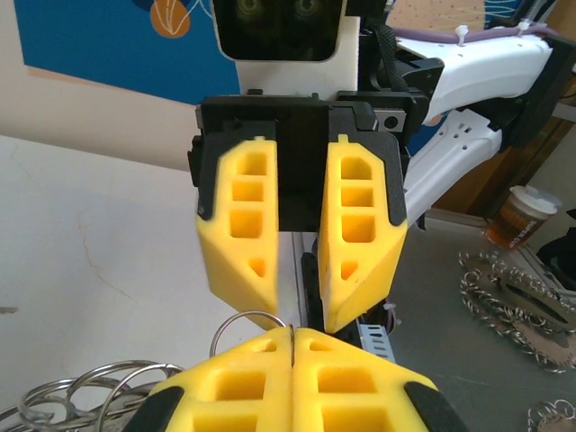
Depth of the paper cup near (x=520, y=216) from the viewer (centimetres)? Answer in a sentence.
The depth of the paper cup near (x=520, y=216) is 74.3 centimetres.
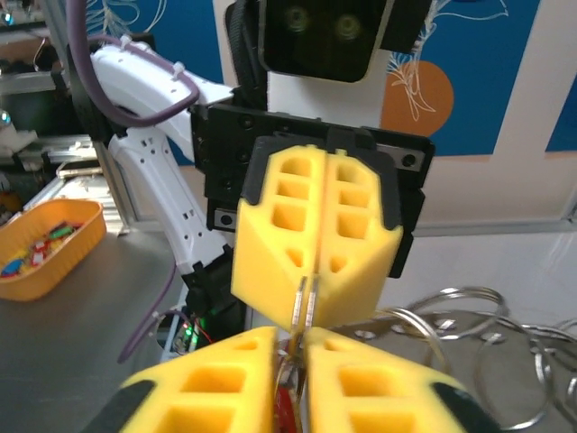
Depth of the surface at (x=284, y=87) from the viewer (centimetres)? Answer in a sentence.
The depth of the surface at (x=284, y=87) is 15.9 centimetres.
